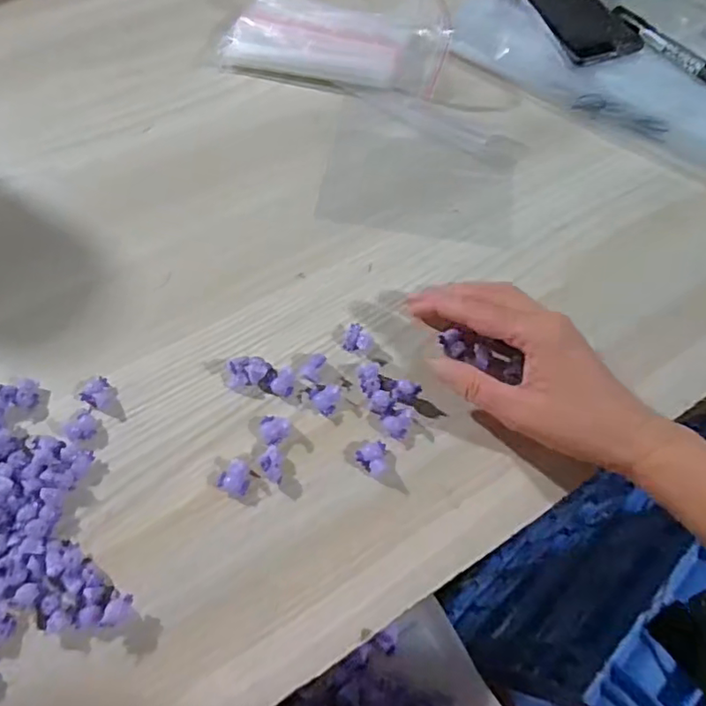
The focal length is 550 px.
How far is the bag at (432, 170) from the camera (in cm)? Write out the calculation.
Opposite edges: (330, 155), (513, 183)
Physical size ≈ 16.0 cm
Size in the image = √((513 - 330)² + (183 - 155)²) = 185 px
Depth = focal length × physical size / size in the image = 550 × 16.0 / 185 = 47.6 cm
